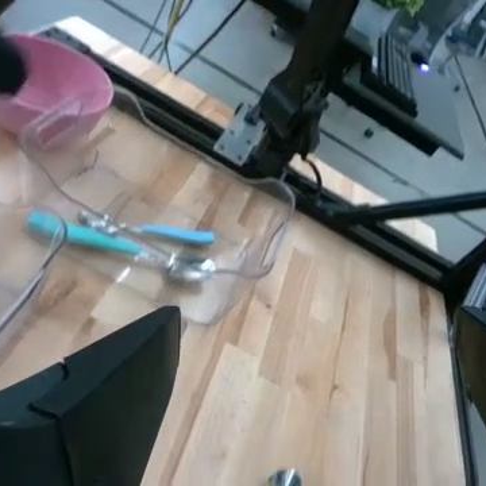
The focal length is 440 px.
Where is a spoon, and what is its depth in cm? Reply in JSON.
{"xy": [191, 269], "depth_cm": 50.0}
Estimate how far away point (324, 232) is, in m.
0.68
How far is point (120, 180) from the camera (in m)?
0.54
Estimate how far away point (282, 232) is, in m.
0.63
